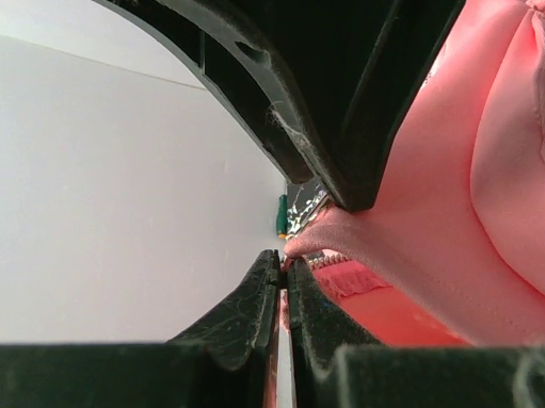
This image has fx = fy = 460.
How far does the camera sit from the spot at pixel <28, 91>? 80.5 cm
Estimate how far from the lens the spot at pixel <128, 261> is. 75.1 cm
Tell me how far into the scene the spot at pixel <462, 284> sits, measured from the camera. 15.7 cm
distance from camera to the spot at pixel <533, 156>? 17.4 cm
